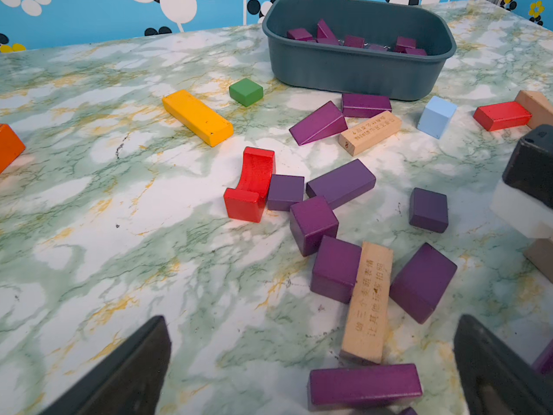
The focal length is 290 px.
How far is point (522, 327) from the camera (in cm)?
20.8
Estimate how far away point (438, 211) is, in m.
0.256
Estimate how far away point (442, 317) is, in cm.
21.0
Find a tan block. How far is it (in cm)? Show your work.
Location: (365, 330)
Opposite edges: (351, 299), (387, 306)
Apparent size = sqrt((387 - 351)^2 + (306 - 299)^2) = 37 px
Actual size ≈ 2.5 cm
Depth = focal length * actual size / apparent size = 290 * 2.5 / 37 = 19.6 cm
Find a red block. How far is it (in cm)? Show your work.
Location: (507, 114)
Opposite edges: (476, 120), (527, 111)
Apparent size = sqrt((527 - 476)^2 + (120 - 111)^2) = 52 px
Actual size ≈ 6.2 cm
Depth = focal length * actual size / apparent size = 290 * 6.2 / 52 = 34.6 cm
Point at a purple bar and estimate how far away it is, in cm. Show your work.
Location: (374, 386)
Opposite edges: (309, 390), (420, 383)
Apparent size = sqrt((420 - 309)^2 + (390 - 383)^2) = 111 px
Actual size ≈ 6.0 cm
Depth = focal length * actual size / apparent size = 290 * 6.0 / 111 = 15.7 cm
